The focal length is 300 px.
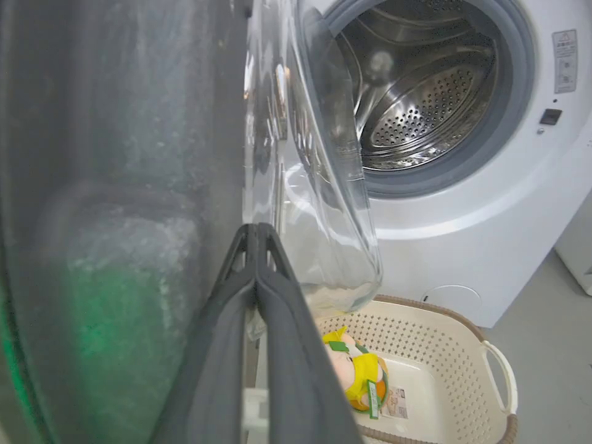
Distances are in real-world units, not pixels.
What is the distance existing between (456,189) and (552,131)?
0.501ft

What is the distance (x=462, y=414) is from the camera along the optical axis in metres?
0.518

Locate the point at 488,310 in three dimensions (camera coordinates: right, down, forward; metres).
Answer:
(0.401, 0.186, 0.667)

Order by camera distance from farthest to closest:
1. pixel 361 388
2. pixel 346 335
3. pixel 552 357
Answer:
pixel 552 357 → pixel 346 335 → pixel 361 388

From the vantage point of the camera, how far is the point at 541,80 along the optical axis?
42.7 cm

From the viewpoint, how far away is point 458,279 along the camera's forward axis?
2.068ft

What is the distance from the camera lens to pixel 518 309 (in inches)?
30.88

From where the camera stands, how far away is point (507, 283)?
618 mm

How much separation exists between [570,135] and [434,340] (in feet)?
1.330

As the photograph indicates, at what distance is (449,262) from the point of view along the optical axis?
60.9cm

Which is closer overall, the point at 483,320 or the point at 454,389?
the point at 454,389

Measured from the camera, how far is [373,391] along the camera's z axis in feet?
1.543

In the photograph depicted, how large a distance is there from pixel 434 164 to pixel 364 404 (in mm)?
411

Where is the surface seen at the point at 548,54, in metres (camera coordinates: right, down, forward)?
(0.335, -0.222, 0.407)

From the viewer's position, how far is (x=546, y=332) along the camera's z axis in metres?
0.739

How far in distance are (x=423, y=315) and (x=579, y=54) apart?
457mm

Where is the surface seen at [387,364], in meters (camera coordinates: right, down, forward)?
(0.184, 0.290, 0.636)

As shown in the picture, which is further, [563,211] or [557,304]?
[557,304]

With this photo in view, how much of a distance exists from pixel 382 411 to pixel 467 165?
0.455 m

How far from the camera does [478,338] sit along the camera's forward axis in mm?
534

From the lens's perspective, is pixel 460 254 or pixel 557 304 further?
pixel 557 304

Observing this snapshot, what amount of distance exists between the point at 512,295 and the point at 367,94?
565 mm

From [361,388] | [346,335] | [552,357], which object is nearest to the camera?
[361,388]
